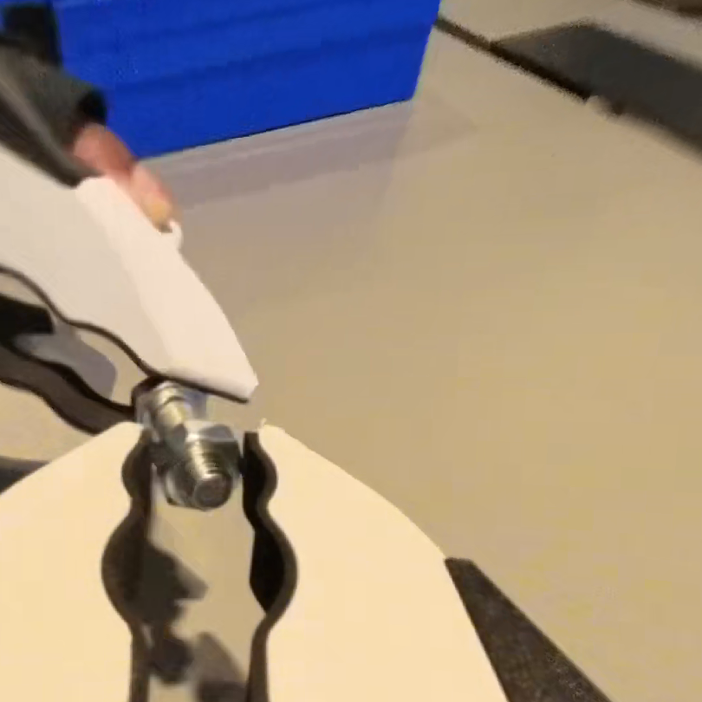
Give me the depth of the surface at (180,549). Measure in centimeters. ~24.9 centimeters
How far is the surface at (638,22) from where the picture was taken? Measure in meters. ~0.723 meters
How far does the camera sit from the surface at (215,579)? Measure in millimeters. ~240 millimeters
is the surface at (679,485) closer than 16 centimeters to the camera no
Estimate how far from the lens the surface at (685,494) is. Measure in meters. ~0.296 meters
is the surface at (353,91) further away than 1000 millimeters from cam no
